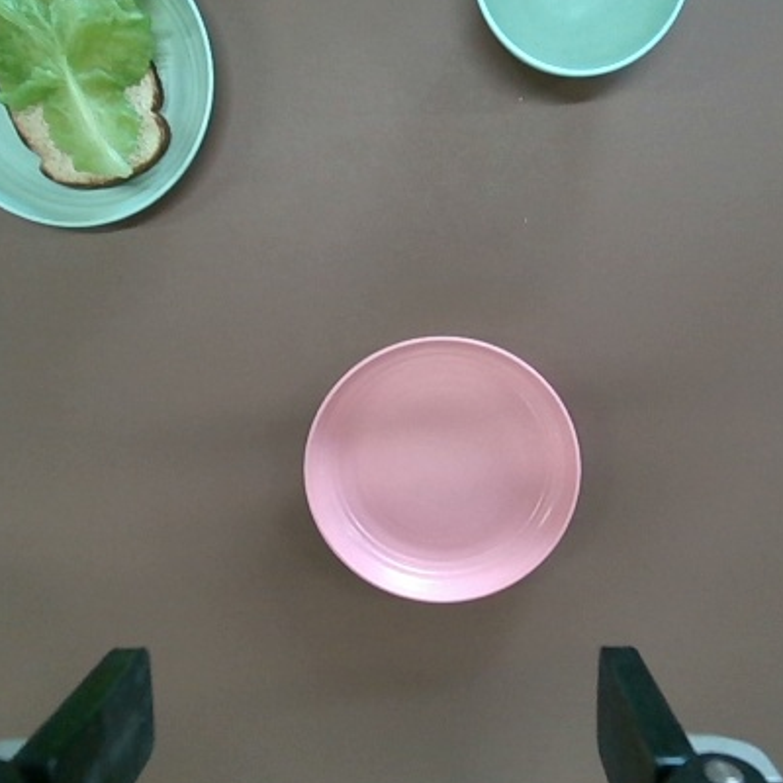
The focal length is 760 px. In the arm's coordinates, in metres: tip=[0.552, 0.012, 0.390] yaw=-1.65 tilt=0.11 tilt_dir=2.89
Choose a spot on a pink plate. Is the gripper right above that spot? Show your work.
Pink plate: pixel (443, 449)
Spot straight below the gripper: (420, 358)
Error right in the picture ≈ 0.016 m
Error up in the picture ≈ -0.070 m
Picture right, in the arm's axes = (cos(yaw), sin(yaw)) = (cos(-1.65), sin(-1.65)) = (-0.079, -0.997)
Picture up, in the arm's axes = (-sin(yaw), cos(yaw)) = (0.997, -0.079)
Move = error right × picture right + error up × picture up = 0.016 × (-0.079, -0.997) + (-0.070) × (0.997, -0.079) = (-0.071, -0.010) m
New position = tip + move = (0.552, 0.012) + (-0.071, -0.010) = (0.481, 0.002) m
Length of the move = √((-0.071)² + (-0.010)²) = 0.072 m
Lined up (within 0.02 m)? 0.072 ≥ 0.02, so no
